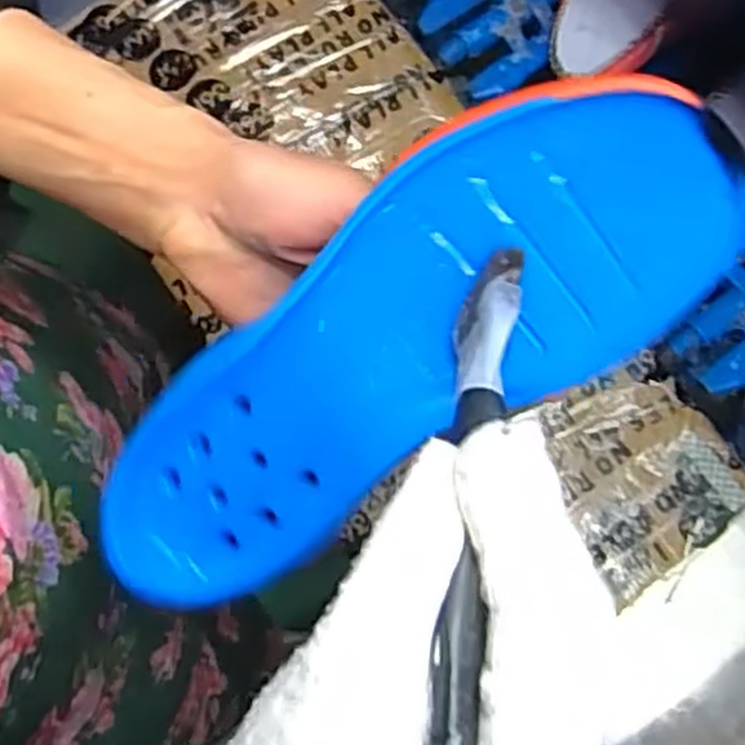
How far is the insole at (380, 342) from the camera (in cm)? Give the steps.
Endpoints: (99, 523), (731, 135)
True size ≈ 25.5 cm
Size in the image = √((731 - 99)² + (523 - 135)²) = 742 px
Focal length ≈ 880 px
Depth = focal length × true size / size in the image = 880 × 25.5 / 742 = 30.2 cm
